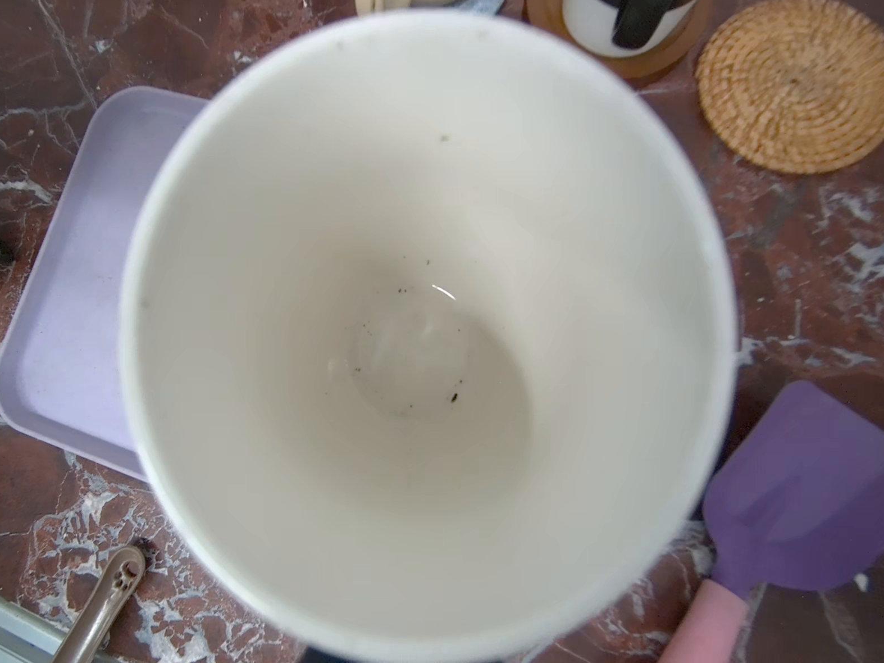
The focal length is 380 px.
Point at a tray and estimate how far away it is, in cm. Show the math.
Pixel: (57, 392)
Edge pixels: (65, 449), (124, 90)
Size in the image = sqrt((124 - 65)**2 + (449 - 90)**2) = 364 px
Actual size ~ 22.3 cm
Depth = focal length * actual size / size in the image = 380 * 22.3 / 364 = 23.3 cm
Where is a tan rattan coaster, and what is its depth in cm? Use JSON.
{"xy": [798, 74], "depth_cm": 22.3}
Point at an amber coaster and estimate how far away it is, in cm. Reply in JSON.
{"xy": [641, 69], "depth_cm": 22.8}
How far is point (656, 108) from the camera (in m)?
0.234
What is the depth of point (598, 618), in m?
0.197
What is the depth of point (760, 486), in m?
0.184
